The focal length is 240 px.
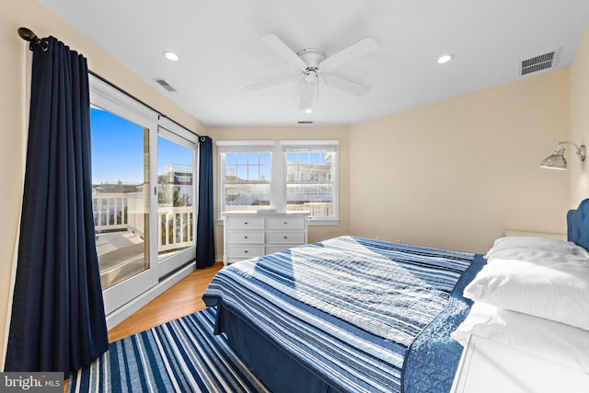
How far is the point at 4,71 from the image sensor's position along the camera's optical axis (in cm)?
144

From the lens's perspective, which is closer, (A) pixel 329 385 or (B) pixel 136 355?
(A) pixel 329 385

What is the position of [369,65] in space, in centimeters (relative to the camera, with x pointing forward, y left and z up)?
(235, -72, 126)

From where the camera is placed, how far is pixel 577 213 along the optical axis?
1812 millimetres

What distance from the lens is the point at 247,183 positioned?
4402mm

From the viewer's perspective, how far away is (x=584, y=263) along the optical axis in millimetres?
1027

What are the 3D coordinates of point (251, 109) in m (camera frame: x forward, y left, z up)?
(3.50, 0.61, 1.24)

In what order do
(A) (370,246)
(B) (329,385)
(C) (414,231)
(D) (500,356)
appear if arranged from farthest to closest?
(C) (414,231) → (A) (370,246) → (B) (329,385) → (D) (500,356)

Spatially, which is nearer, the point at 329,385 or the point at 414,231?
the point at 329,385

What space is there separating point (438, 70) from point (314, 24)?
148 cm

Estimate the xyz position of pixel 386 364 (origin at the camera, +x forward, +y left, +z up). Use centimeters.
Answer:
(86, -32, -59)

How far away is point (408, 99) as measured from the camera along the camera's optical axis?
3230 millimetres

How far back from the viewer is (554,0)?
5.21ft

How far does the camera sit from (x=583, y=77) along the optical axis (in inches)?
81.0

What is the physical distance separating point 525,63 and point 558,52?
0.21 metres

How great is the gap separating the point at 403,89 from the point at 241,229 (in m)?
2.95

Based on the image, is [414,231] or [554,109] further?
[414,231]

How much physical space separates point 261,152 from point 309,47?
244 centimetres

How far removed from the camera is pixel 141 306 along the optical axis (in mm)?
2596

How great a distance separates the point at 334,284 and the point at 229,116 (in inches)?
125

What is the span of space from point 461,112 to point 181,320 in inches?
158

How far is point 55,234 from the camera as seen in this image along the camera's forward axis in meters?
1.57

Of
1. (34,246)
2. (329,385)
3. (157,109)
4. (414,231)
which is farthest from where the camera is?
(414,231)
